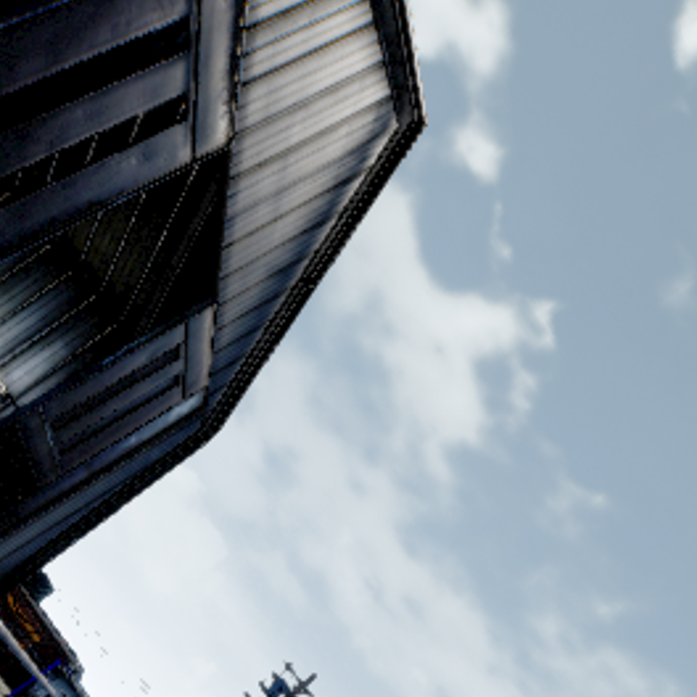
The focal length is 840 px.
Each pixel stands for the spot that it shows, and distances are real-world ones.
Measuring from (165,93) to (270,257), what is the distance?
824 cm

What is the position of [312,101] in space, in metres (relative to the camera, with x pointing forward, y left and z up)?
(19.64, 0.88, 5.20)

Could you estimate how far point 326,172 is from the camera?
22407 mm

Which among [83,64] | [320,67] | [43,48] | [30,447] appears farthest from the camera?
[30,447]

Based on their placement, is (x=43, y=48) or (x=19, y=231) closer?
(x=43, y=48)

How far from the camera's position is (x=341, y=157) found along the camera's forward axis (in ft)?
73.4

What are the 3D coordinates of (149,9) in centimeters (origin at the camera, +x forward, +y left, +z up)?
(1418, 320, 517)

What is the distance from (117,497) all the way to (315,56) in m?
17.0

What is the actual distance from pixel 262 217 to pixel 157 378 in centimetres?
563

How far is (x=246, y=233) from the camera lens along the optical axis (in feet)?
71.6

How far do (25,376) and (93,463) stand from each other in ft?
23.4

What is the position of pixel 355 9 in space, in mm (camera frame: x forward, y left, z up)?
(18312, -31, 6567)

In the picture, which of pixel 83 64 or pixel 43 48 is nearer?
pixel 43 48

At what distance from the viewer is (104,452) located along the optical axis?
25.5 m

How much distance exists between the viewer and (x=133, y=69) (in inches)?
623

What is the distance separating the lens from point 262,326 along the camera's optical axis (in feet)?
87.8

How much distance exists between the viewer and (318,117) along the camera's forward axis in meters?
20.3

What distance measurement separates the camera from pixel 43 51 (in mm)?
13263

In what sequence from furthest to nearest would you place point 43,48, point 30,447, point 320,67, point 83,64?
1. point 30,447
2. point 320,67
3. point 83,64
4. point 43,48

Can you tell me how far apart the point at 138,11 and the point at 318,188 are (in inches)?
358

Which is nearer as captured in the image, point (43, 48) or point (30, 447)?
point (43, 48)

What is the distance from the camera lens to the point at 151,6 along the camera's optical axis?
14.2m

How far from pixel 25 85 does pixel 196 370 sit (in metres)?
12.8
